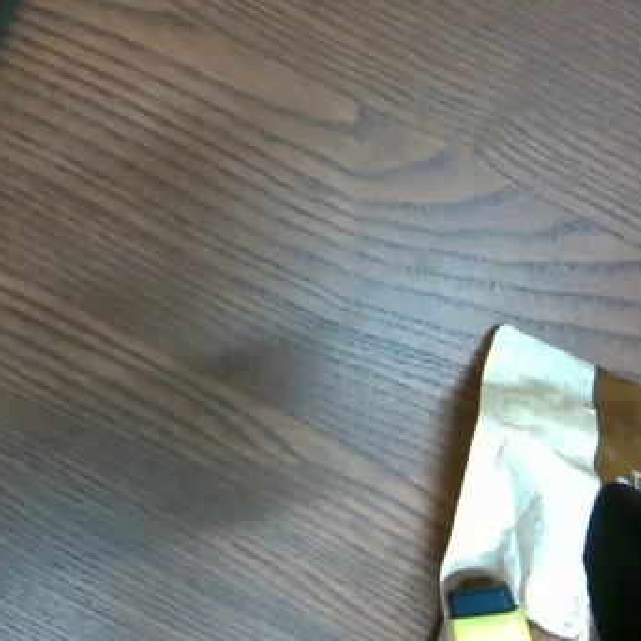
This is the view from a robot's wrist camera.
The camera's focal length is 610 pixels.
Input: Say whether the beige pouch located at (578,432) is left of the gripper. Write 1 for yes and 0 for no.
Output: 0
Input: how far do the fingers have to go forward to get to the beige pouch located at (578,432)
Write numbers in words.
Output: eleven centimetres
